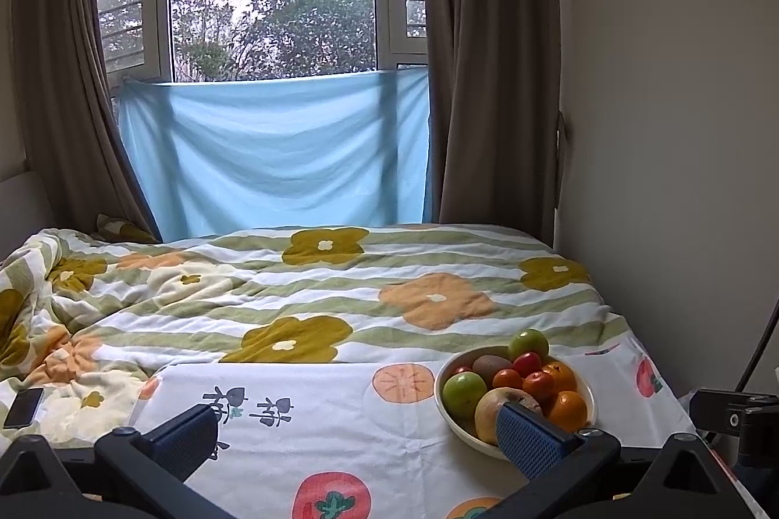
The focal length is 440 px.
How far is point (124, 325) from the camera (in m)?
1.056
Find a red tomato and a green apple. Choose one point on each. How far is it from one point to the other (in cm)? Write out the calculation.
Red tomato: pixel (329, 500), depth ≈ 40.0 cm
Green apple: pixel (462, 389), depth ≈ 47.1 cm
Offset across the image ≈ 17.5 cm
Depth offset = 47.1 − 40.0 = 7.1 cm
Total distance = √(offset across the image² + depth offset²) = √(17.5² + 7.1²) = 18.9 cm
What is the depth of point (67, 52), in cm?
120.5
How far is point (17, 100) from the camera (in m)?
1.242
